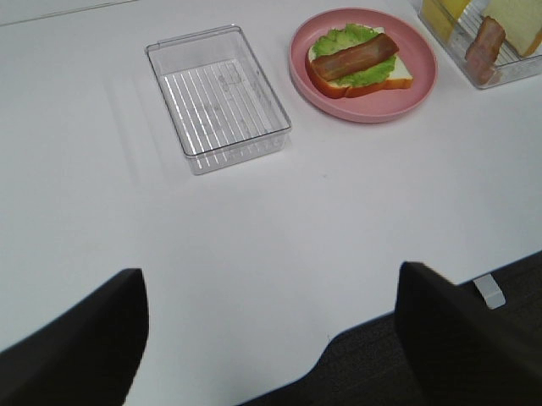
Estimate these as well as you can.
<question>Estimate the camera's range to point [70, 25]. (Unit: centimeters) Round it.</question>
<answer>62 cm</answer>
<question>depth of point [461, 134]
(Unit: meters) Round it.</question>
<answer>0.57 m</answer>
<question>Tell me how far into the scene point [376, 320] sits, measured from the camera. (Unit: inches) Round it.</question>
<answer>17 in</answer>
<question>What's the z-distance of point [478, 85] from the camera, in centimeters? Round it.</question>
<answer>61 cm</answer>
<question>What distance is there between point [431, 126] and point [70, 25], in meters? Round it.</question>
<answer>0.54 m</answer>
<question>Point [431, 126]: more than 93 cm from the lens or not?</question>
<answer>no</answer>
